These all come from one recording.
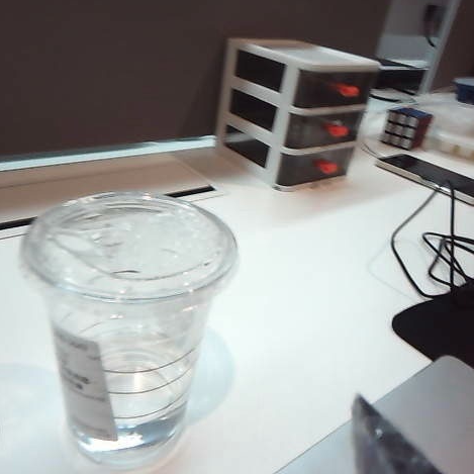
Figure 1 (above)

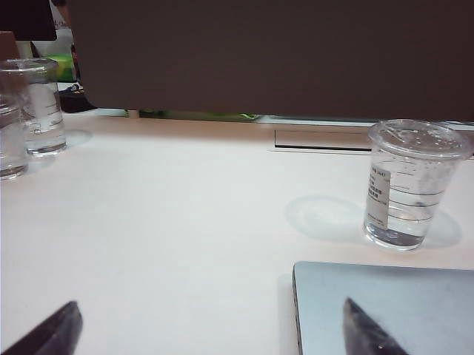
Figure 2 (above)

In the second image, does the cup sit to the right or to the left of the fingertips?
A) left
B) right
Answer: B
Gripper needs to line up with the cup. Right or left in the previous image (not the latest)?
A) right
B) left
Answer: B
